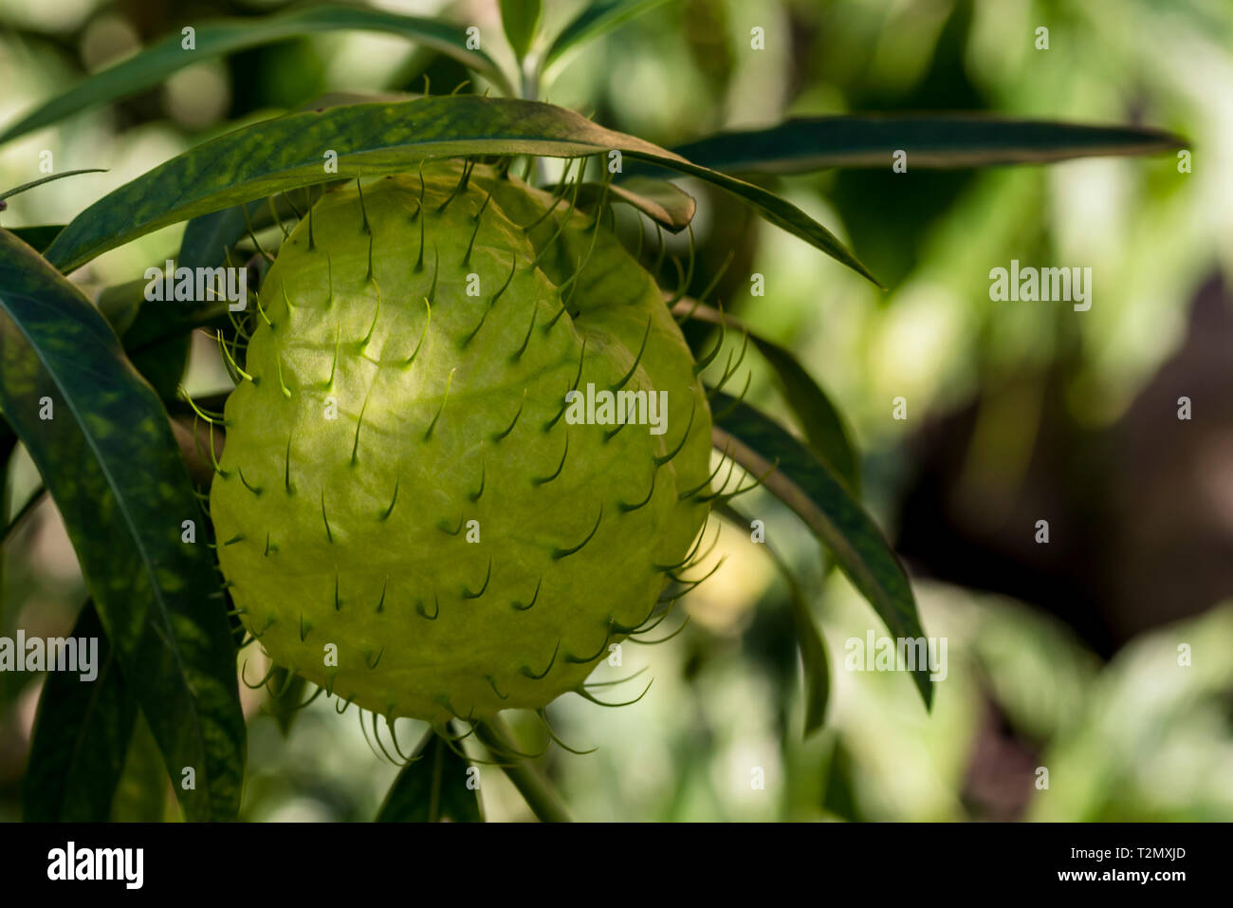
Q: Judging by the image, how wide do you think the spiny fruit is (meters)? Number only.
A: 0.055
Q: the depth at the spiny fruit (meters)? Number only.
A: 0.182
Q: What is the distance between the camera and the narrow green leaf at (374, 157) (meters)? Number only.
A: 0.178
